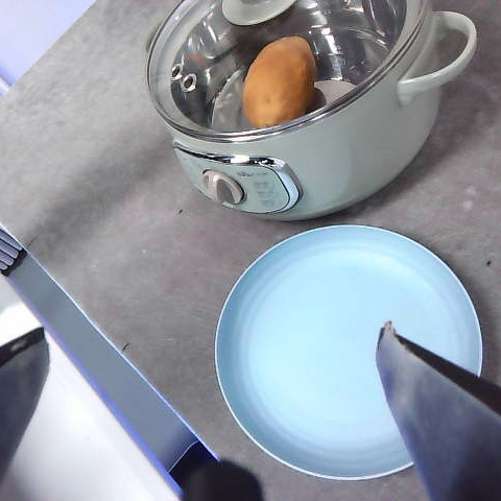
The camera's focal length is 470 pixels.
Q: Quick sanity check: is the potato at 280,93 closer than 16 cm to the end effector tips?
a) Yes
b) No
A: b) No
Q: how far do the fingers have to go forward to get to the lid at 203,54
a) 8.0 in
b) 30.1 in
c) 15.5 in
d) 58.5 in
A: c) 15.5 in
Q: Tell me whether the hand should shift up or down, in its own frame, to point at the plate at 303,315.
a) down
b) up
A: a) down
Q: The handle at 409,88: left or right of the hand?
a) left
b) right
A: b) right
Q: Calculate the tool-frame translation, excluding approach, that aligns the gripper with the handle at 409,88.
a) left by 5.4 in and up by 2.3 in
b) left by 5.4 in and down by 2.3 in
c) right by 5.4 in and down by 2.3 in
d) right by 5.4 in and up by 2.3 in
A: d) right by 5.4 in and up by 2.3 in
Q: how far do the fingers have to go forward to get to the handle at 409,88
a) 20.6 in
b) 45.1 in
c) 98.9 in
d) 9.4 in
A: d) 9.4 in
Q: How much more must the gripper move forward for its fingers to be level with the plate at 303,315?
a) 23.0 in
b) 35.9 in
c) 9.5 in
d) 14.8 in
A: c) 9.5 in
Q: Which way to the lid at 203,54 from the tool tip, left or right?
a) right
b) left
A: b) left
